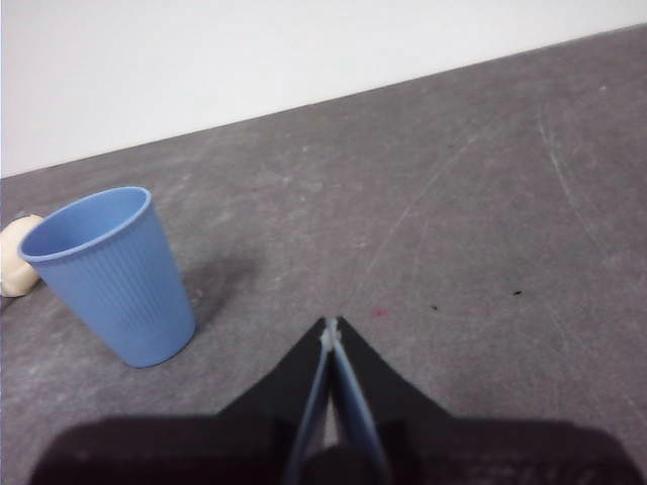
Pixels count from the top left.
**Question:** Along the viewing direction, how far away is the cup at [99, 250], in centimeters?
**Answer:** Approx. 26.4 centimeters.

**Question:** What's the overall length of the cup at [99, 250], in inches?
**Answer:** Approx. 4.9 inches.

